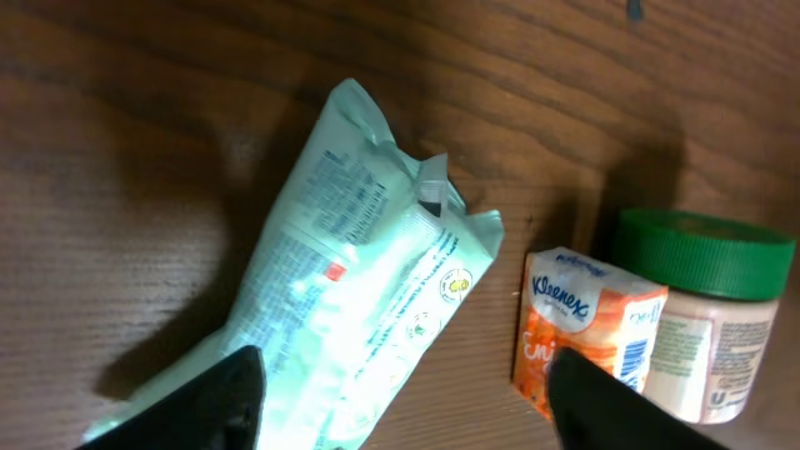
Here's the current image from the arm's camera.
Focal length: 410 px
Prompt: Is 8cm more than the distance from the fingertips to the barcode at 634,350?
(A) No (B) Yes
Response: (A) No

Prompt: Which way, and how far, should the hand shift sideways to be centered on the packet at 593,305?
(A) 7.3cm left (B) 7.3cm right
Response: (B) 7.3cm right

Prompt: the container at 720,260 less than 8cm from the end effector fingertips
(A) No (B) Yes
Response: (A) No

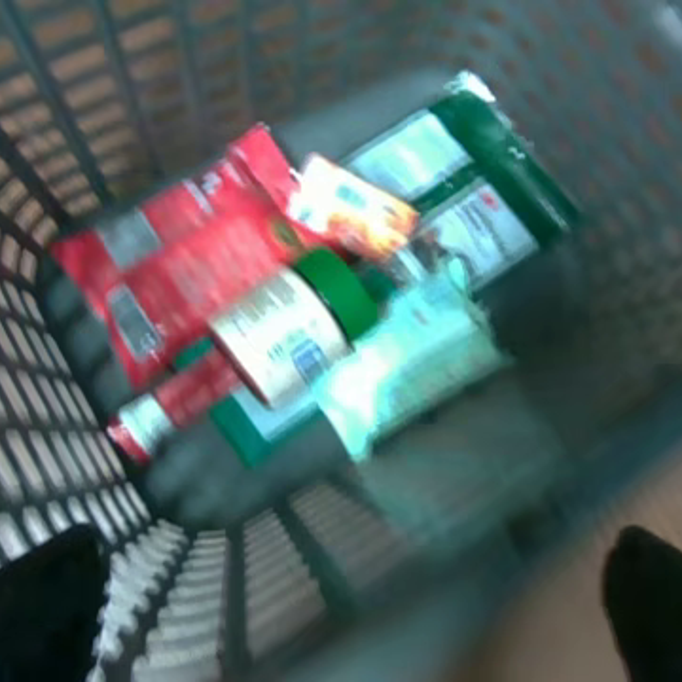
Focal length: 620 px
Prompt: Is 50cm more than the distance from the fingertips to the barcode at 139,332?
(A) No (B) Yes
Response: (B) Yes

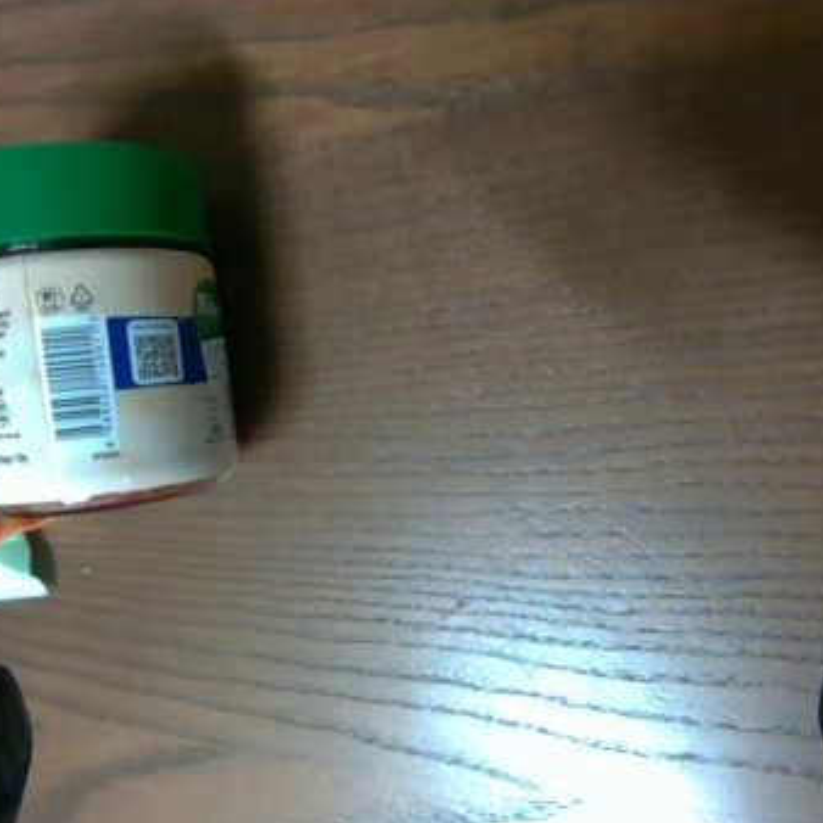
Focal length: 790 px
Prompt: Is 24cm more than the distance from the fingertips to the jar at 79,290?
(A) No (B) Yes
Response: (B) Yes

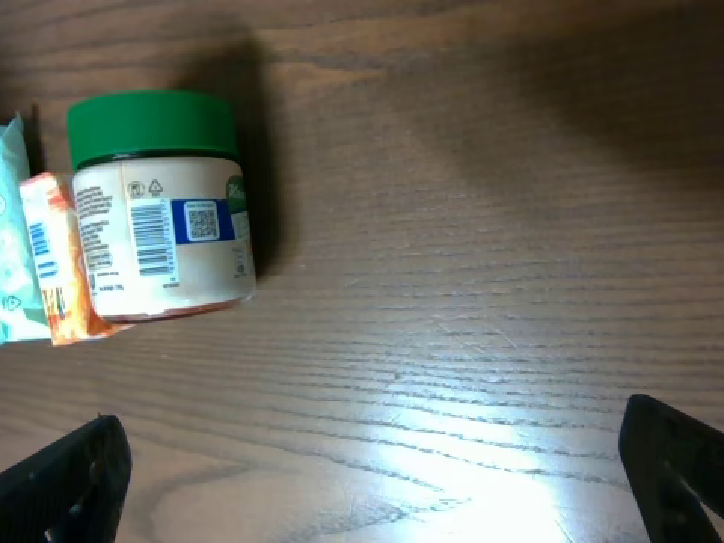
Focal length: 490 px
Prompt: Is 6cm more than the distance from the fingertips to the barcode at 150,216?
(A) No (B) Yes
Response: (A) No

